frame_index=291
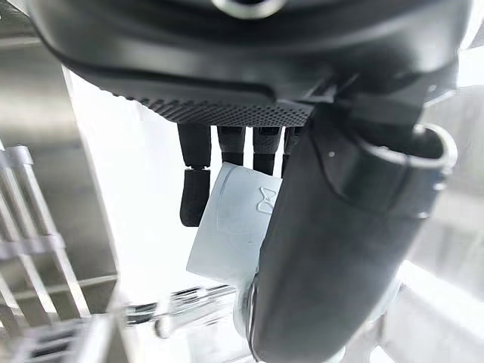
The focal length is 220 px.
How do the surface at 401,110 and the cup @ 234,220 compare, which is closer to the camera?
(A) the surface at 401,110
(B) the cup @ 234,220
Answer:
(A) the surface at 401,110
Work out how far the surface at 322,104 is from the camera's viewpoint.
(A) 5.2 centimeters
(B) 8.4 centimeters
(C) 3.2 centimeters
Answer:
(A) 5.2 centimeters
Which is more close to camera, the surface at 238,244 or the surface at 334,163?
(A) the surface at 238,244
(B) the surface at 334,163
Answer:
(B) the surface at 334,163
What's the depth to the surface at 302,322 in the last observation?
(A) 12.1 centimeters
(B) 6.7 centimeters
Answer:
(B) 6.7 centimeters
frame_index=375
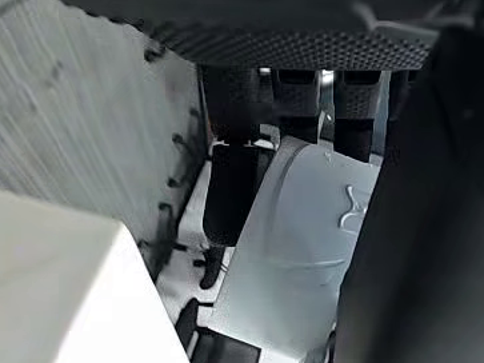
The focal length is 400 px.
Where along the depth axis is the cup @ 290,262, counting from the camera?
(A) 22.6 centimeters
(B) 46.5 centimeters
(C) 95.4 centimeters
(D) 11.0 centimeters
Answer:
(D) 11.0 centimeters
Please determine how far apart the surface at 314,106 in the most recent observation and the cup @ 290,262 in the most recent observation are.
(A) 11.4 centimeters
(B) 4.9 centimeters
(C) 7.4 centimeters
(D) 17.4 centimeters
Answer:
(B) 4.9 centimeters
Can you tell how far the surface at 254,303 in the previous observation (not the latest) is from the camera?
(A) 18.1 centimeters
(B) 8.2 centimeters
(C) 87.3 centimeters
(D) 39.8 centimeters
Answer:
(B) 8.2 centimeters
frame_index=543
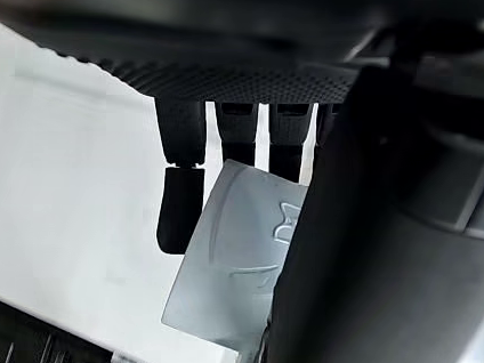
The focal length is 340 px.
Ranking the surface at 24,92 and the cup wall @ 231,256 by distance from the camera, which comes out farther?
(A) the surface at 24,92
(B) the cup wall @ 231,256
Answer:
(A) the surface at 24,92
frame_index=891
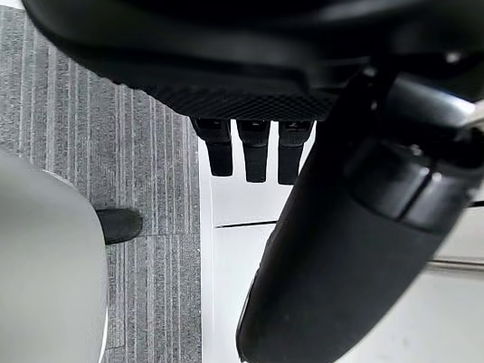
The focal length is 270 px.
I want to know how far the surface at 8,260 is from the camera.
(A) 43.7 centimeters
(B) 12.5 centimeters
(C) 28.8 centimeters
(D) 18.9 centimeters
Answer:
(B) 12.5 centimeters
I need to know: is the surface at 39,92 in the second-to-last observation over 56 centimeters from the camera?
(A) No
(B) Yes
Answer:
(B) Yes
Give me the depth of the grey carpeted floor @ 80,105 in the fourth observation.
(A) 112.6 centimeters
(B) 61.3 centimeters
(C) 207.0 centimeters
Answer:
(B) 61.3 centimeters
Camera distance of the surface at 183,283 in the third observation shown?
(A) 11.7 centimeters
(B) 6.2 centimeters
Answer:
(A) 11.7 centimeters
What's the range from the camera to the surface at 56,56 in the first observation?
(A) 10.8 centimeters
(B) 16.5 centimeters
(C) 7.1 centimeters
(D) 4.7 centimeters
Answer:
(D) 4.7 centimeters
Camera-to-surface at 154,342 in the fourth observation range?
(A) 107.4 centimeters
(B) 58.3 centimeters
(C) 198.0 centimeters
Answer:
(B) 58.3 centimeters
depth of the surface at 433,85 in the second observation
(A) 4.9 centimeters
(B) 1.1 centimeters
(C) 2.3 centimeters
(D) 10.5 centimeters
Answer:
(A) 4.9 centimeters
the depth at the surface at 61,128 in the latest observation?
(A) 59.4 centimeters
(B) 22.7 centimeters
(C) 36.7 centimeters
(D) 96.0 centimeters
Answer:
(A) 59.4 centimeters
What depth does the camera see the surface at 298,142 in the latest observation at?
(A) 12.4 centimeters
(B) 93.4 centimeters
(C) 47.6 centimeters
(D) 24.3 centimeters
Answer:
(A) 12.4 centimeters
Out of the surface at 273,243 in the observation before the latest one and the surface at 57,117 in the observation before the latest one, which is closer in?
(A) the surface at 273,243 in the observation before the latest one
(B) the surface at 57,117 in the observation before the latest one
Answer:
(A) the surface at 273,243 in the observation before the latest one
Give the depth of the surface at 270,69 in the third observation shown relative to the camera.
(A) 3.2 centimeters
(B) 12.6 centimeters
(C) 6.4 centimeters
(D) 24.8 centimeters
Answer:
(C) 6.4 centimeters
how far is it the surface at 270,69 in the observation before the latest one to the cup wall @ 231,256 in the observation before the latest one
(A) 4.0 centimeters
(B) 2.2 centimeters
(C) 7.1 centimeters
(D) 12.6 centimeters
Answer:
(C) 7.1 centimeters
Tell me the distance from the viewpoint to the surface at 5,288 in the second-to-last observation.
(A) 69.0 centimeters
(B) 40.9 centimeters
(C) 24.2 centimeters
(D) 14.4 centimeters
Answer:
(A) 69.0 centimeters
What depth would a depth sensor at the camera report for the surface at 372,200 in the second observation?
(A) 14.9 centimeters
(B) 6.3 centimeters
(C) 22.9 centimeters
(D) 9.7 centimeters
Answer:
(B) 6.3 centimeters
